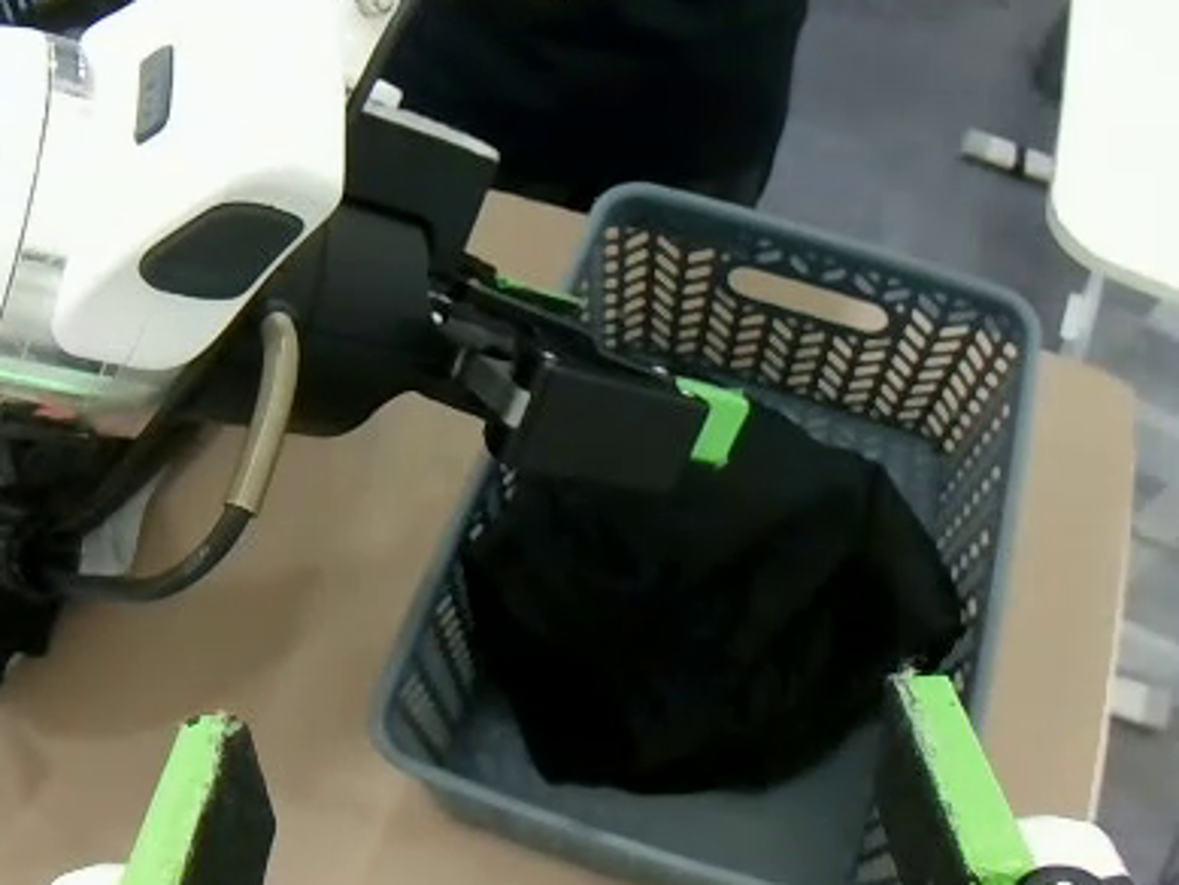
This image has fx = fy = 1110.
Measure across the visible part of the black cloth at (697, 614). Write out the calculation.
True size ~ 20.8 cm
Edge pixels: (494, 684), (930, 535)
Size in pixels = sqrt((930 - 494)**2 + (684 - 535)**2) = 461 px
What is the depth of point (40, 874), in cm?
46.0
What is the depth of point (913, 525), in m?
0.465
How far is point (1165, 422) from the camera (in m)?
1.558
